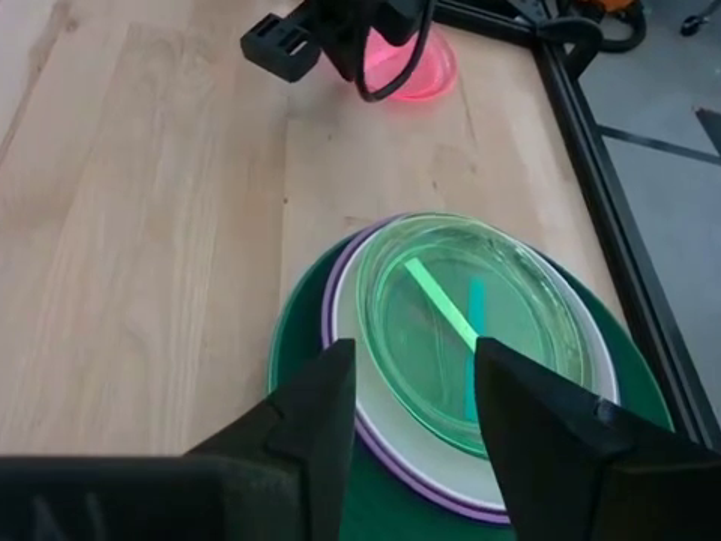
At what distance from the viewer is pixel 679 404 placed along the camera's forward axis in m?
0.36

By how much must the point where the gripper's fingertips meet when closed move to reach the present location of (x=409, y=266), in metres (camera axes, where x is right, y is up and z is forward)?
(0.019, 0.021, 0.199)

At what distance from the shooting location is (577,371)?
29.9 cm

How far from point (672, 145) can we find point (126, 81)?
2617 millimetres

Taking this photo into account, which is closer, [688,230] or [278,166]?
[278,166]

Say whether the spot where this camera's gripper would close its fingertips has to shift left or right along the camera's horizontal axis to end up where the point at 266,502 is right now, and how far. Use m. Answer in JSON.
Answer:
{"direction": "left", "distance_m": 0.020}

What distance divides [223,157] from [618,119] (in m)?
2.42

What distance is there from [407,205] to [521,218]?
0.11 metres

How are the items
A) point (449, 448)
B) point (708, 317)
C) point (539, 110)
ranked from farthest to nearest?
point (708, 317), point (539, 110), point (449, 448)

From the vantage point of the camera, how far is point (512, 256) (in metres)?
0.34

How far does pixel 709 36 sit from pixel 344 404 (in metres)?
4.16

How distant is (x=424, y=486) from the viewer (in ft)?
0.74

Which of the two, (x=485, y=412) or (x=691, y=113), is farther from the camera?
(x=691, y=113)

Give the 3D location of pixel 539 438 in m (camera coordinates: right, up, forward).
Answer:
(0.027, -0.025, 0.073)

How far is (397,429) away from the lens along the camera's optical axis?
23.6cm

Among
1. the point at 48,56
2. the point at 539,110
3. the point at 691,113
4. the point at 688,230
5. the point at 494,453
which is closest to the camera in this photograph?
the point at 494,453

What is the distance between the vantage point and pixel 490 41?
0.58 m

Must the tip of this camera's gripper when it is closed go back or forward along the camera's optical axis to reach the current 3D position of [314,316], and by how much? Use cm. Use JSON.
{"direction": "forward", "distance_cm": 16.4}

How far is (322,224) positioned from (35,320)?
19.1 cm

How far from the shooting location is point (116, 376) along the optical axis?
0.882 feet

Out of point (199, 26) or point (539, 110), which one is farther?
point (539, 110)

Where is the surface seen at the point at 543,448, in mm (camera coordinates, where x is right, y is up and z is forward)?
(27, -27, 72)

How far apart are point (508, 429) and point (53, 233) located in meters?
0.31

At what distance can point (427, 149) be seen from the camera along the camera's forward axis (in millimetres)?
445

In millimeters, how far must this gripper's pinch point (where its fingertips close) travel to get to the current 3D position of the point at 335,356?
23

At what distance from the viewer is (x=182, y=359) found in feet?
0.93

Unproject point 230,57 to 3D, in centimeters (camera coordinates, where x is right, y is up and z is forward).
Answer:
(-11.5, 18.9, 43.0)
